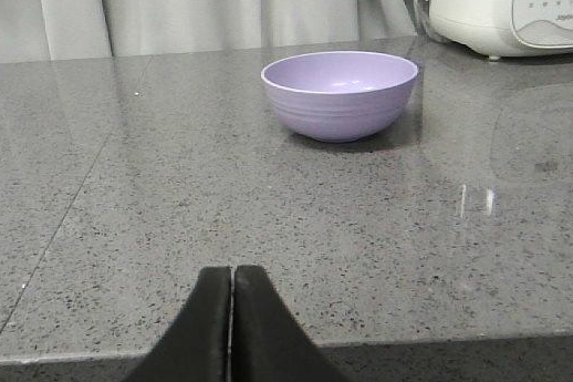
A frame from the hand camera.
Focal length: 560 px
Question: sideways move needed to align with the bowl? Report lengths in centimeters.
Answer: 8.6 cm right.

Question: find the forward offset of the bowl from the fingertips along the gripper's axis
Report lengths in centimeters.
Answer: 32.1 cm.

